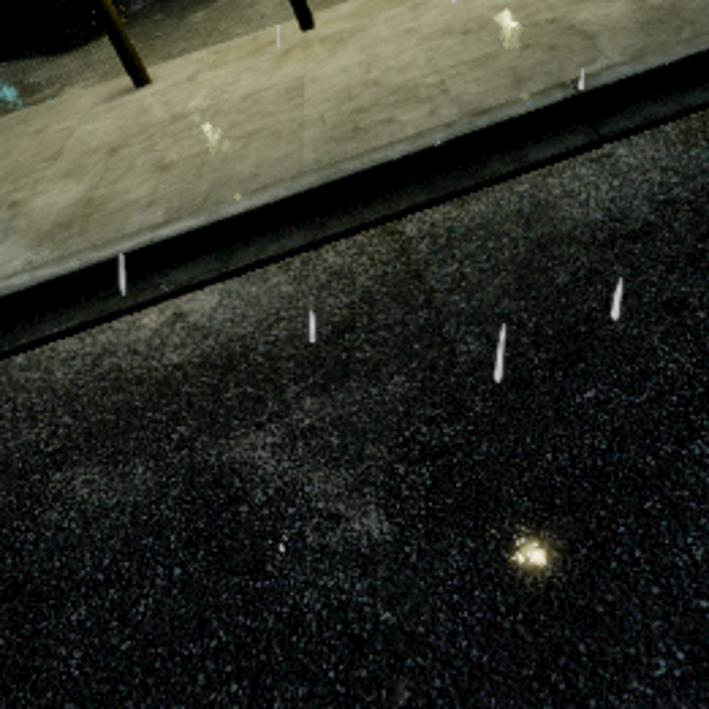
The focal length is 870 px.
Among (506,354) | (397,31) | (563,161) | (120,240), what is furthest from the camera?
(397,31)

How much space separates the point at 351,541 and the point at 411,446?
535 millimetres

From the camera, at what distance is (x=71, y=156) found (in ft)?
30.0

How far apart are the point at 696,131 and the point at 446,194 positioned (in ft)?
6.02

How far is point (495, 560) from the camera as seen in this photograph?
3.69 metres

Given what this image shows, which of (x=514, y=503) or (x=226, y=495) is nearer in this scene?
(x=514, y=503)

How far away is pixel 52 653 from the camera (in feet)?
14.3

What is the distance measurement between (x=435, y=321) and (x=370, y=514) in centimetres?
132

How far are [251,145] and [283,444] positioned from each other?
370 centimetres

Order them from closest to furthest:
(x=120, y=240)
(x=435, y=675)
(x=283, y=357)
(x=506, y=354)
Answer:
(x=435, y=675), (x=506, y=354), (x=283, y=357), (x=120, y=240)

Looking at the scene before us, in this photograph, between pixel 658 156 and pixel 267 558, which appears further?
pixel 658 156

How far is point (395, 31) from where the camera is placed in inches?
354

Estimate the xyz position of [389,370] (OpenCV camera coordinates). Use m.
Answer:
(0.22, 0.06, 4.91)

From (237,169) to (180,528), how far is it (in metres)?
3.55

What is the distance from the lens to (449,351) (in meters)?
4.82

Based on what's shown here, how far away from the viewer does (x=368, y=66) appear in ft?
27.4

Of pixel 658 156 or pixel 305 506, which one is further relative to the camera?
pixel 658 156

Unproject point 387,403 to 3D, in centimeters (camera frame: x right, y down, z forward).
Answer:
(20, 22, 471)

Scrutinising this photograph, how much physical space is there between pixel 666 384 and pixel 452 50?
4972 millimetres

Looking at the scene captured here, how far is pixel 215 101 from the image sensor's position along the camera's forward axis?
29.7 feet

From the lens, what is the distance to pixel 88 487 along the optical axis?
517 centimetres

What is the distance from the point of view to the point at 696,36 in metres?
6.14

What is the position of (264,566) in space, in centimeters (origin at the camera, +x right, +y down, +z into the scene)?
(-34, 86, 421)
